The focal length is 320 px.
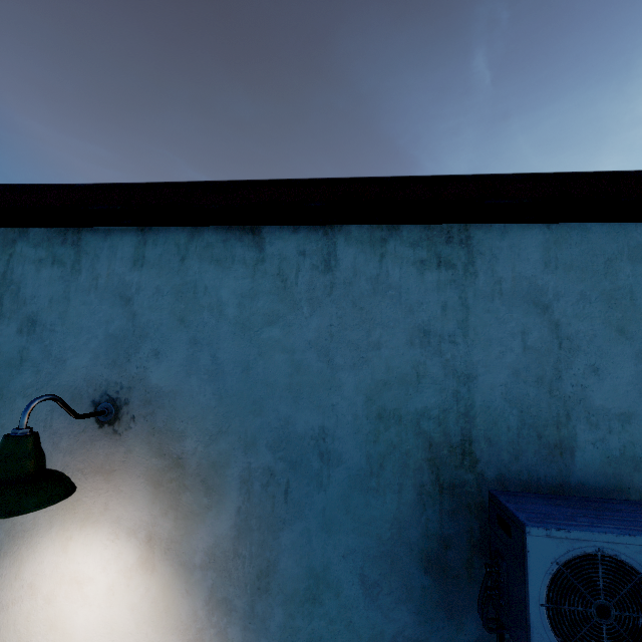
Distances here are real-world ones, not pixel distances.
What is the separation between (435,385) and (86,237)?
2422 mm

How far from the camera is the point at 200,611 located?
1.76 m

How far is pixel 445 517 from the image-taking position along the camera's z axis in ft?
5.57

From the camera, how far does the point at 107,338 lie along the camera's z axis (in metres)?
2.04

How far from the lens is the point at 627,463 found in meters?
1.64

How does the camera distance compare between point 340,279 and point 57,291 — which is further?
point 57,291

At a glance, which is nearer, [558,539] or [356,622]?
[558,539]

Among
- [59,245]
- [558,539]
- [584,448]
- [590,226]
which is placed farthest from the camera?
[59,245]

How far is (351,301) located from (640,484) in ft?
5.71

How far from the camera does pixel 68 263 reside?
214 cm

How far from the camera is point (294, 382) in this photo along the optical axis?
188 cm

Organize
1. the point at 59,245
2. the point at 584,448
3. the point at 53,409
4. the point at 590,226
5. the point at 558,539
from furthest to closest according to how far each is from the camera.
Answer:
the point at 59,245
the point at 53,409
the point at 590,226
the point at 584,448
the point at 558,539

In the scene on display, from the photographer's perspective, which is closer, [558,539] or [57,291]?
[558,539]

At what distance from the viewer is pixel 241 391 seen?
1.90 m

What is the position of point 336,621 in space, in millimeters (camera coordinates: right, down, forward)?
(82, 1578, 1687)

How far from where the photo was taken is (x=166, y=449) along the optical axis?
1902 mm

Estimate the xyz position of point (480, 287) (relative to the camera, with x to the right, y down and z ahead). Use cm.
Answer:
(92, -19, 184)

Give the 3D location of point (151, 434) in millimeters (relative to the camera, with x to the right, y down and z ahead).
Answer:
(-1013, 682, 1924)

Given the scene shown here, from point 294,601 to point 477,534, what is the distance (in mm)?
1038

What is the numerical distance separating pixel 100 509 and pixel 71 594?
0.48 m

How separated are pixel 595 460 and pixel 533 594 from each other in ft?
2.62

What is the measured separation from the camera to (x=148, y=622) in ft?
5.85

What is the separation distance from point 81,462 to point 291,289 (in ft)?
5.41
